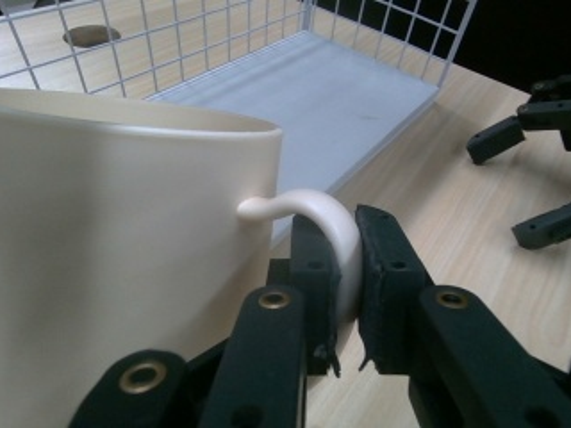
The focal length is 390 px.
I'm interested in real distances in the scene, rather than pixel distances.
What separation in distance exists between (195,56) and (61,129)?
1.014 feet

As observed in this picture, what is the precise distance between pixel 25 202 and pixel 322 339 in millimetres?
64

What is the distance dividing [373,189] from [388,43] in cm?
24.2

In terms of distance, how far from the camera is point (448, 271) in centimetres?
22.4

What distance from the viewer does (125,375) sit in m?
0.058

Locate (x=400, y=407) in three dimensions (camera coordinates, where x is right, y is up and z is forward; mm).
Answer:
(52, -86, 170)

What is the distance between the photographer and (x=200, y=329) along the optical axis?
0.099 meters

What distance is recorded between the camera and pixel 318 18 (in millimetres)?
457

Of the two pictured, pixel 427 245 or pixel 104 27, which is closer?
pixel 427 245

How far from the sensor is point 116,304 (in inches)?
3.38

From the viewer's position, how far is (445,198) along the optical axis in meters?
0.268

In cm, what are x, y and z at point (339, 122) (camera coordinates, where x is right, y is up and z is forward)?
(4.1, 6.9, 29.0)

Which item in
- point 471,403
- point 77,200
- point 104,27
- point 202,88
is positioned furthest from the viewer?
point 104,27

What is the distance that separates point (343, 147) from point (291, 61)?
0.414ft

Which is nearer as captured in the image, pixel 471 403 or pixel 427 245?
pixel 471 403

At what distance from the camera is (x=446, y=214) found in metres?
0.257

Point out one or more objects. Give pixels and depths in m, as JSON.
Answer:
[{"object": "cup", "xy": [102, 259], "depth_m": 0.082}]

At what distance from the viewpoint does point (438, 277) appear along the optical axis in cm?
22.0
